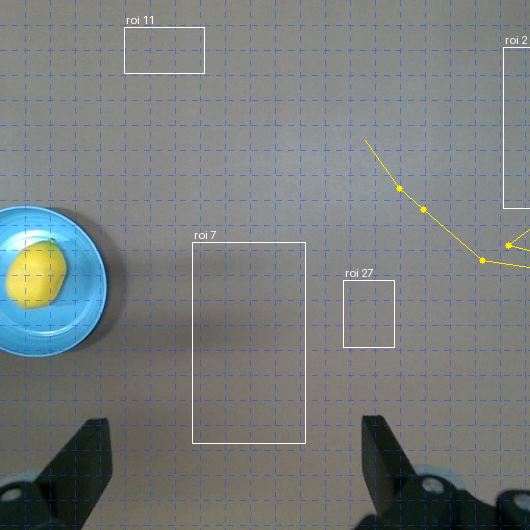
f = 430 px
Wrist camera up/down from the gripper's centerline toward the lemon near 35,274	up
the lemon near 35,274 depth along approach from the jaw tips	35 cm
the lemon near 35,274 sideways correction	26 cm left
